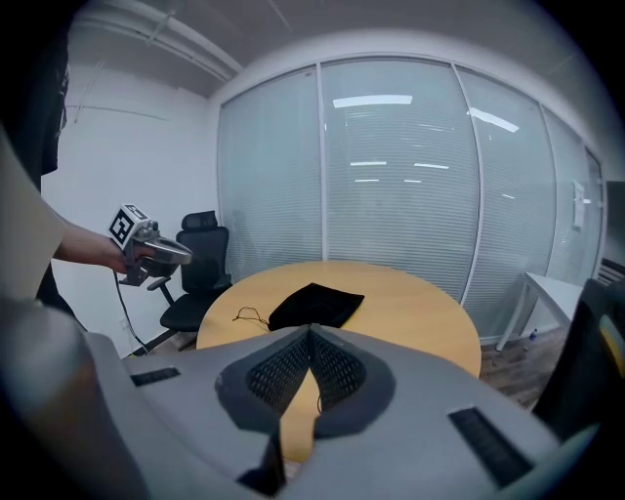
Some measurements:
Operator: Quick one: how much further out is the spot at (x=229, y=252) than the spot at (x=288, y=363), in inches? Number only.
Robot: 52.8
Operator: Tell me if the spot at (x=255, y=271) is beyond 30 inches from the camera. True or false?
Robot: true
Operator: I'd like the distance from the camera to the spot at (x=288, y=284). Report lengths in inches. Number only.
Robot: 26.5
Operator: What distance separates the spot at (x=311, y=175) from the camera, in inches? Number only.
Robot: 38.2
Operator: Would you say the spot at (x=190, y=296) lies more than 28 inches from where the camera is? True or false?
Robot: true
Operator: Calculate the distance from the spot at (x=288, y=284) to the spot at (x=190, y=296). Report lengths in inches. Number only.
Robot: 40.3
Operator: Find the distance between the spot at (x=242, y=160) and the camera. Report lengths in inches. Number only.
Robot: 43.6
Operator: For the log: distance between the spot at (x=242, y=160) and the spot at (x=288, y=363), in inches? Number only.
Robot: 58.6
